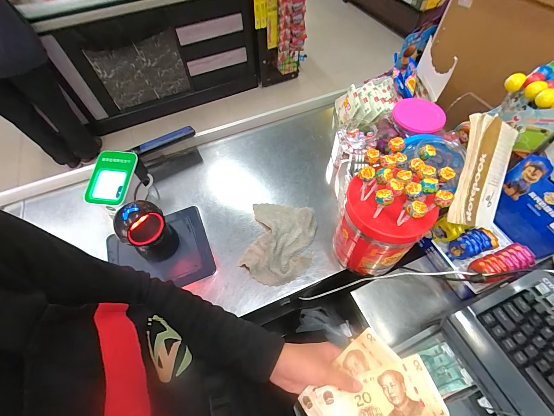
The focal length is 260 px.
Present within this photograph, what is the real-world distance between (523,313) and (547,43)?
0.59 meters

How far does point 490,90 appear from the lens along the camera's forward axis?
0.68 meters

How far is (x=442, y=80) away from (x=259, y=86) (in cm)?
199.2

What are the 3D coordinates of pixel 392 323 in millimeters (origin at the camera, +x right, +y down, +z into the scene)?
(236, 236, 531)

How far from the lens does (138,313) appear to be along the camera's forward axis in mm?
271

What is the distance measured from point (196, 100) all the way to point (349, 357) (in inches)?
90.55

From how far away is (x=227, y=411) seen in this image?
32.6 cm

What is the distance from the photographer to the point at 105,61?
5.776 feet

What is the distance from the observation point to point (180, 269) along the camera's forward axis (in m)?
0.60

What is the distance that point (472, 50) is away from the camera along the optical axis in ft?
2.23

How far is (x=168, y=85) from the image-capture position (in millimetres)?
2007

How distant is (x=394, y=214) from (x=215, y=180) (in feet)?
1.60

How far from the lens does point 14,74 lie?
129.2 centimetres

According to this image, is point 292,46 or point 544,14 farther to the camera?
point 292,46

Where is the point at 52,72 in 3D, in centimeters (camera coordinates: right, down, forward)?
(-127.1, -76.8, 147.8)

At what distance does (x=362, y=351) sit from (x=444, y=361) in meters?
0.19

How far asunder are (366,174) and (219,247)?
396 millimetres

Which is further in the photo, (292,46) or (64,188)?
(292,46)

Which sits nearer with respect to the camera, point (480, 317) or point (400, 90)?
point (480, 317)

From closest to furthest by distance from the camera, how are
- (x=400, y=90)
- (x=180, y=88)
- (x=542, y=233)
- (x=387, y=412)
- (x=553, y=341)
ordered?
(x=387, y=412), (x=553, y=341), (x=542, y=233), (x=400, y=90), (x=180, y=88)

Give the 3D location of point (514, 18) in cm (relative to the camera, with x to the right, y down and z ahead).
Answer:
(53.9, -43.0, 59.1)

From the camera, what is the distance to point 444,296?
1.838ft

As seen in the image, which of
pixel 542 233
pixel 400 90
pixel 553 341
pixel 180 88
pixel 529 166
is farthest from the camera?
pixel 180 88
